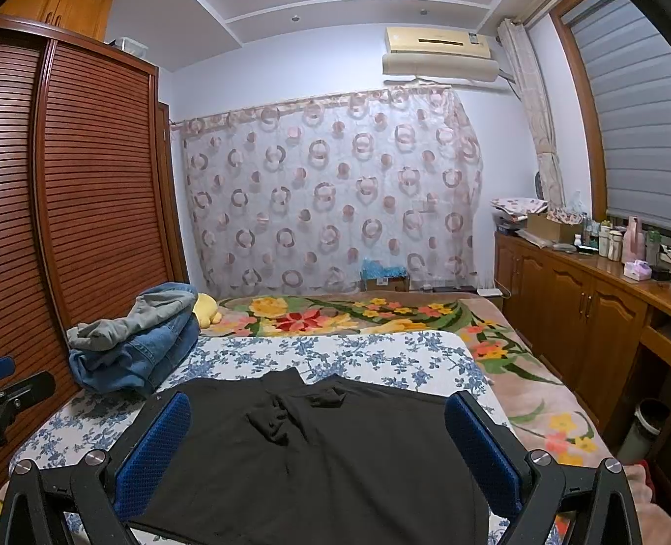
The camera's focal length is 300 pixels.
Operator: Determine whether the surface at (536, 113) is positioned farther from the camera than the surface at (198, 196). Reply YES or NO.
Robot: NO.
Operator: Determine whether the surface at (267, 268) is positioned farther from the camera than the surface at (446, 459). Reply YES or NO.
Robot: YES.
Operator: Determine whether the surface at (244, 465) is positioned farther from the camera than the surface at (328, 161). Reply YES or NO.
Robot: NO.
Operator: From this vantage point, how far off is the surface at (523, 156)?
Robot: Around 1.96 m.
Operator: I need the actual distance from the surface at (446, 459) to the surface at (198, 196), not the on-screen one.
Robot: Around 2.51 m.
